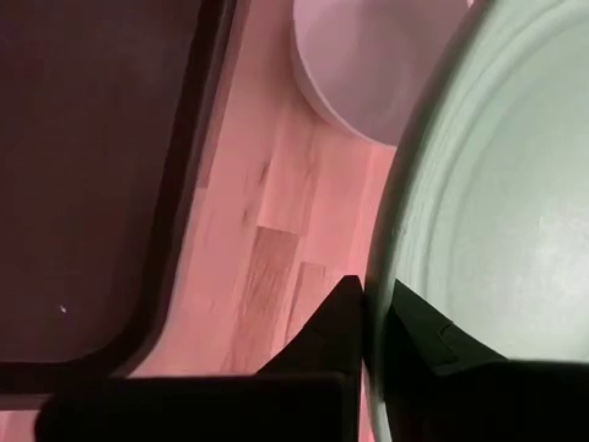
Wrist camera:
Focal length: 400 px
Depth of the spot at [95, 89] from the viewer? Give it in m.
approximately 0.277 m

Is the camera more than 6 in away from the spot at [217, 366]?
yes

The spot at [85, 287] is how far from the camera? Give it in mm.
approximately 279 mm

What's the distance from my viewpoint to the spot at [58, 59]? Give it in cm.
approximately 26.8 cm

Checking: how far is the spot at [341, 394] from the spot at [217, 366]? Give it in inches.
approximately 12.2 in

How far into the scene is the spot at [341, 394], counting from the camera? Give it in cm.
approximately 3.4 cm

